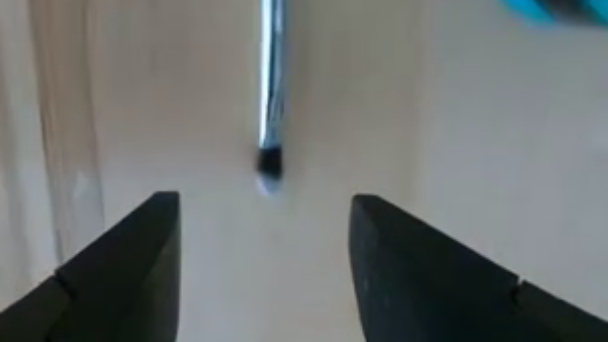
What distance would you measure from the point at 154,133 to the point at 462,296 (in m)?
0.091

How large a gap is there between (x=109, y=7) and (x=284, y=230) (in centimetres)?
6.7

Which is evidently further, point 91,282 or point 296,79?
point 296,79

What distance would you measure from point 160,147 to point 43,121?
27 millimetres

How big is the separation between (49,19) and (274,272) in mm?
81

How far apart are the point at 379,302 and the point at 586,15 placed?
7.8cm

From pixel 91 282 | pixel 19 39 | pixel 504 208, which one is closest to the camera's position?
pixel 91 282

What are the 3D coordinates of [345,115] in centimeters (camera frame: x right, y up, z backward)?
(0.9, 1.3, -15.6)

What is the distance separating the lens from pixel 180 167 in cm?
15.0

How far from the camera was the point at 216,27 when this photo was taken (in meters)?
0.142

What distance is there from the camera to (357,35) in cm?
15.1

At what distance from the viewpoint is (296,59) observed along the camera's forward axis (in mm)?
149

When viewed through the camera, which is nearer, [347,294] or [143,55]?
[143,55]

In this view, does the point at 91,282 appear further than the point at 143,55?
No

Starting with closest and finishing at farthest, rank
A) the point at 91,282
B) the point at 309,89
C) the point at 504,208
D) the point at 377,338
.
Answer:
the point at 91,282 < the point at 377,338 < the point at 309,89 < the point at 504,208

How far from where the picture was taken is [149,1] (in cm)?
13.7

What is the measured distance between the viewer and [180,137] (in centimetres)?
14.7

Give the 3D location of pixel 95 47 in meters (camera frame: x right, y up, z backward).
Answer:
(-0.046, 0.027, -0.136)

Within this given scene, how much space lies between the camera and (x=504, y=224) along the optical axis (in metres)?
0.177

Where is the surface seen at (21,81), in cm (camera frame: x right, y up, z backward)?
(-6.2, 1.9, -13.4)

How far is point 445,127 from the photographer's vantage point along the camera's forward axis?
0.164m

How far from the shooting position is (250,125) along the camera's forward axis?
0.495 ft

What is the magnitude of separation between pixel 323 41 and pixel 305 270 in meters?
0.057
